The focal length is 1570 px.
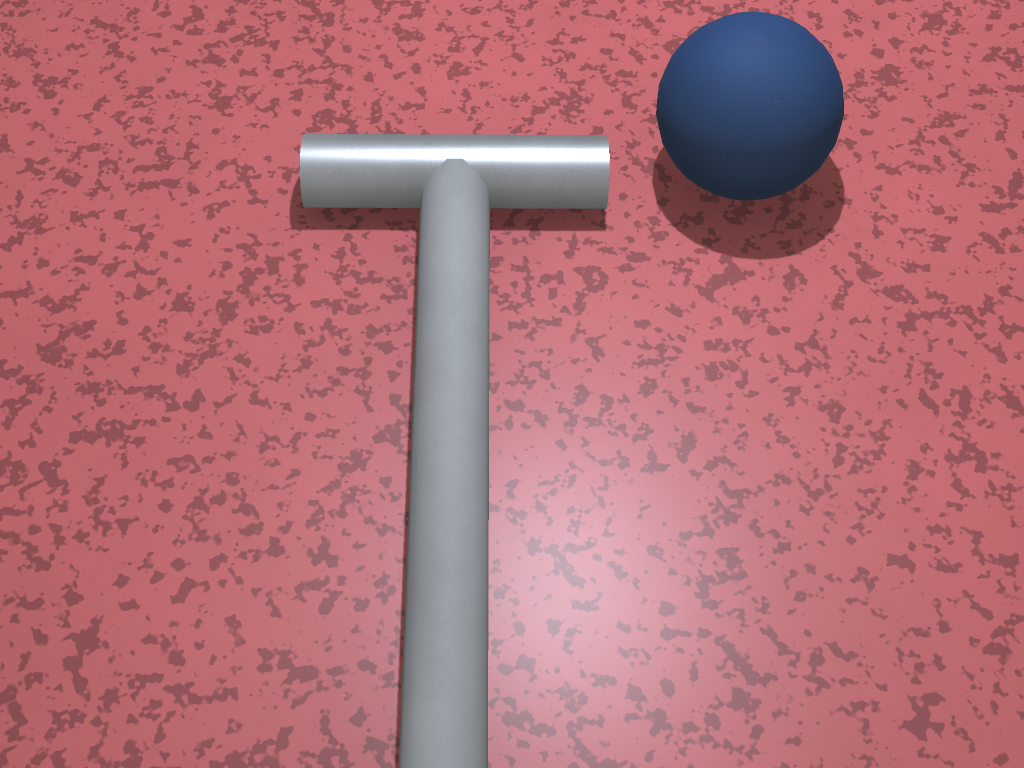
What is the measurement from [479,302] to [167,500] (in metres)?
0.12

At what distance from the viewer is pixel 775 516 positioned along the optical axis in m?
0.51

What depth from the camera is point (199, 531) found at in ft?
1.64

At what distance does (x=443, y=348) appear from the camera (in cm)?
51.0

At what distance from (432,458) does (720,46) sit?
17.7 centimetres

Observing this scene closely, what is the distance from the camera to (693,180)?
0.56 m

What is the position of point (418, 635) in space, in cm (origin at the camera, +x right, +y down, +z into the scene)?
(-2.7, 7.3, 45.3)

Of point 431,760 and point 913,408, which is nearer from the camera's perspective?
point 431,760

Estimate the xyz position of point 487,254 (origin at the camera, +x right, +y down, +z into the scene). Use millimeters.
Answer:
(-9, -45, 545)

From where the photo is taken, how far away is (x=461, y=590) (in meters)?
0.46

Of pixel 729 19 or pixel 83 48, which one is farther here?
pixel 83 48

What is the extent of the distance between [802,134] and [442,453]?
0.17m

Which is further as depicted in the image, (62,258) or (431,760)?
(62,258)

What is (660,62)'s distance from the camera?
0.63 metres

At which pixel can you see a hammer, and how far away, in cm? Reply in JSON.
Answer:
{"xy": [450, 388], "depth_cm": 50.1}

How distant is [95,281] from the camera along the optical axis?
558 mm

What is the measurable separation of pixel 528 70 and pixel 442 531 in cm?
22.8

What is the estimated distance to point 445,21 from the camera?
2.093 feet
